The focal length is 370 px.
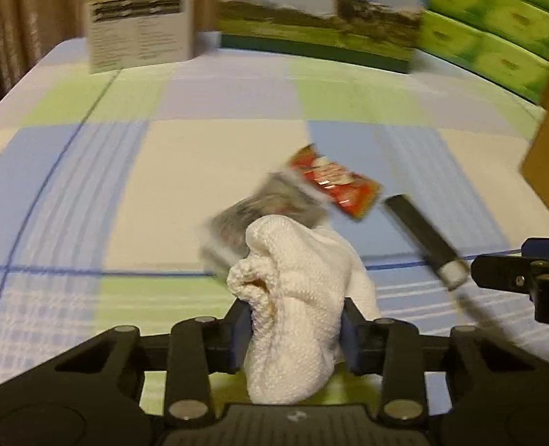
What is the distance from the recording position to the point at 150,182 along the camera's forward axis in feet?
0.881

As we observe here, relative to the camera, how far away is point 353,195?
10.30 inches

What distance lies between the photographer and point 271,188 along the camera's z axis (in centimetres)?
23.7

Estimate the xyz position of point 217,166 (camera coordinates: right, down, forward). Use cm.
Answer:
(-4.5, -4.5, 28.9)

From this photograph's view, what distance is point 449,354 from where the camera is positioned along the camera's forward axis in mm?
88

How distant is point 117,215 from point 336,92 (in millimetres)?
283

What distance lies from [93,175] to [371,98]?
31.3 cm

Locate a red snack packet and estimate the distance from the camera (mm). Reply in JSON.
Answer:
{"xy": [336, 186], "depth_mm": 262}

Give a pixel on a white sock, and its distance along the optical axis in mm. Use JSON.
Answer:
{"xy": [297, 291], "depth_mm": 124}

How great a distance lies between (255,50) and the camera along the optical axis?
47.7cm

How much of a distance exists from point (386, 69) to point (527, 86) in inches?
10.41

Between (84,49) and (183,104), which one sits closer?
(183,104)

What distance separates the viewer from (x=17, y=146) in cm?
28.6

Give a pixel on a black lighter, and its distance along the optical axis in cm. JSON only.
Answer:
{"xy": [424, 238], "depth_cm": 24.2}

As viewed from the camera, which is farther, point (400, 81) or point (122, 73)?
point (400, 81)

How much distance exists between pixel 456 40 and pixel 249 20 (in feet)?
1.192

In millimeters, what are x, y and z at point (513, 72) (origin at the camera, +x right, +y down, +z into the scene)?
(399, -254, 487)

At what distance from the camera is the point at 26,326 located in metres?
0.174

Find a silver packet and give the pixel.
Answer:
[261, 213]

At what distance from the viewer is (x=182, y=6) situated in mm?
381

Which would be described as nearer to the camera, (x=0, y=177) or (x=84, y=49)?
(x=0, y=177)
